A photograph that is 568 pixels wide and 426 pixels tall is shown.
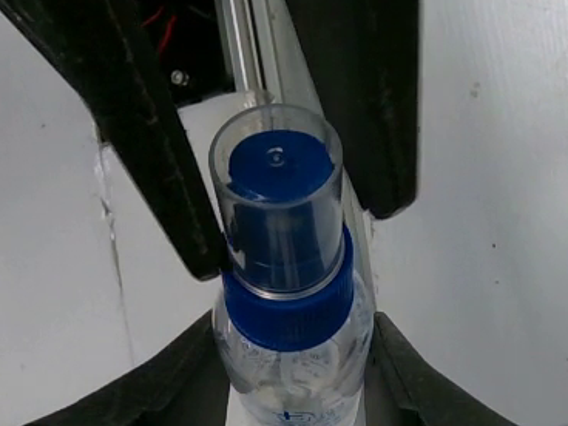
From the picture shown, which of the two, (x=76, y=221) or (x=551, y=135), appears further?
(x=76, y=221)

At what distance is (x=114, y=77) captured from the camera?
0.213ft

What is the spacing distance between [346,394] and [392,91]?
7.2cm

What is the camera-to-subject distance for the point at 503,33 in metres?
0.349

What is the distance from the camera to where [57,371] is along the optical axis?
0.518 metres

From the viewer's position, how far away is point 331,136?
0.085 m

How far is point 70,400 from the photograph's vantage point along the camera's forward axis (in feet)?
1.676

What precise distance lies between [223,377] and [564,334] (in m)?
0.266

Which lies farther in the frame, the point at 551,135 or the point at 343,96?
the point at 551,135

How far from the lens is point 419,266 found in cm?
37.1

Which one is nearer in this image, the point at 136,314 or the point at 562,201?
the point at 562,201

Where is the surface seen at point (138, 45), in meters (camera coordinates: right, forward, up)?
(-0.015, 0.064, 0.017)

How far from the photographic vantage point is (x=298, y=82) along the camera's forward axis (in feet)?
1.377

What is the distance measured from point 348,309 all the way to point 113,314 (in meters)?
0.419

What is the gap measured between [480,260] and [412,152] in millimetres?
292

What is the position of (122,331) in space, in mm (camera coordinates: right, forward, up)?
(-127, 483, -94)

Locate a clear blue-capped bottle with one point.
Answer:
[284,343]

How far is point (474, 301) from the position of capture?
1.163 feet
